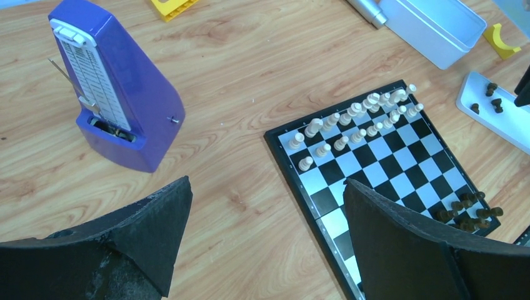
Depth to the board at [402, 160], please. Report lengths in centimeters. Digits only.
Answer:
42.3
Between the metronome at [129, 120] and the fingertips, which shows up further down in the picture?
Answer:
The fingertips
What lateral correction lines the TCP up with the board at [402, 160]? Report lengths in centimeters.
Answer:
right: 20.9
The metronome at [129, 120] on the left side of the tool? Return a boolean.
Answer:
True
